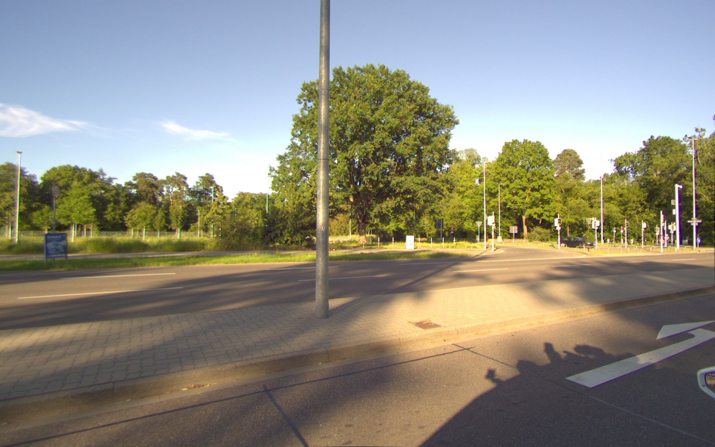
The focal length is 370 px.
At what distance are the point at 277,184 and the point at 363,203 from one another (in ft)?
34.2

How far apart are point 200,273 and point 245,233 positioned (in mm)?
15968

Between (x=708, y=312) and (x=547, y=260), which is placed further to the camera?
(x=547, y=260)

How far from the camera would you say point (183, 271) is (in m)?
11.4

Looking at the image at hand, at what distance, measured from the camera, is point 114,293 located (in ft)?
25.0

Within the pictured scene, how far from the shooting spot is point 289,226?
26.2 m

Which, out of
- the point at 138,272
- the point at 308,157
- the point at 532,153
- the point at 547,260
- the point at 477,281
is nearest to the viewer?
the point at 477,281

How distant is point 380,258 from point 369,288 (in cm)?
1035

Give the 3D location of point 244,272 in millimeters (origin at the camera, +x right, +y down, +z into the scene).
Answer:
(-3675, 1396, 11645)

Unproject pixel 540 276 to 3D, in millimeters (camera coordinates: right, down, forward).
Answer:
(5516, 1490, 11196)

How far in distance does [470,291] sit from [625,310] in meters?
2.78

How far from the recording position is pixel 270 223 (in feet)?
89.0

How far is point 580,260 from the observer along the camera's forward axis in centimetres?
1828

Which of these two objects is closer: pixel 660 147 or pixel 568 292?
pixel 568 292

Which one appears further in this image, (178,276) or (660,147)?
(660,147)

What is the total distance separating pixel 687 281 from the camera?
10.00 m

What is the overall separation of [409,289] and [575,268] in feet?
32.0

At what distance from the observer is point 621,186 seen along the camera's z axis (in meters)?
77.9

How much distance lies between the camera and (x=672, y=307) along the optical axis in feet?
23.3

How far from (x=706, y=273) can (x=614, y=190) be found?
79.5 m

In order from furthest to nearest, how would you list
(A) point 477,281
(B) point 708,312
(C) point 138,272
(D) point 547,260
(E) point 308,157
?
(E) point 308,157 → (D) point 547,260 → (C) point 138,272 → (A) point 477,281 → (B) point 708,312

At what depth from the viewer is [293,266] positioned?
13438 mm

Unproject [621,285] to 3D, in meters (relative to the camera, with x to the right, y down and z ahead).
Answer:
(6.39, 1.40, 8.97)
